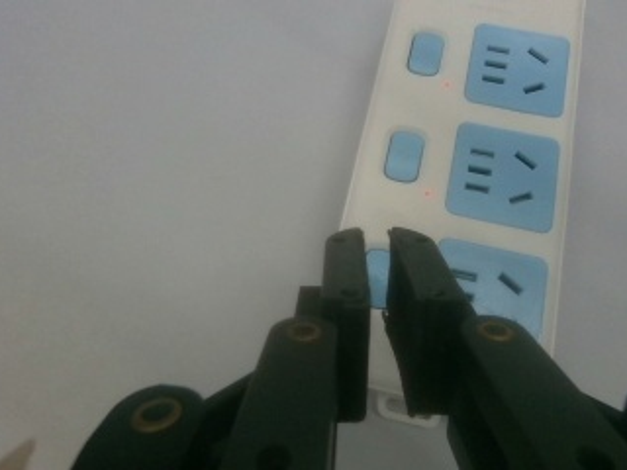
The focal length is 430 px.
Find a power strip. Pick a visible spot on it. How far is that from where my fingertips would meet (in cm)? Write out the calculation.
Where the fingertips would meet: at (372, 259), depth ~ 11.2 cm
Power strip: at (465, 157), depth ~ 14.4 cm
Ahead = object depth - fingertip depth = 14.4 - 11.2 = 3.2 cm
Right of the fingertips ~ 3.4 cm
Down from the fingertips ~ -3.3 cm
Straight-line distance = sqrt(ahead**2 + right**2 + down**2) = sqrt(3.2**2 + 3.4**2 + (-3.3)**2) = 5.7 cm
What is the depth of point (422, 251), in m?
0.090
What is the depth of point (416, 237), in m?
0.096
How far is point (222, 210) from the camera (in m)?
0.171
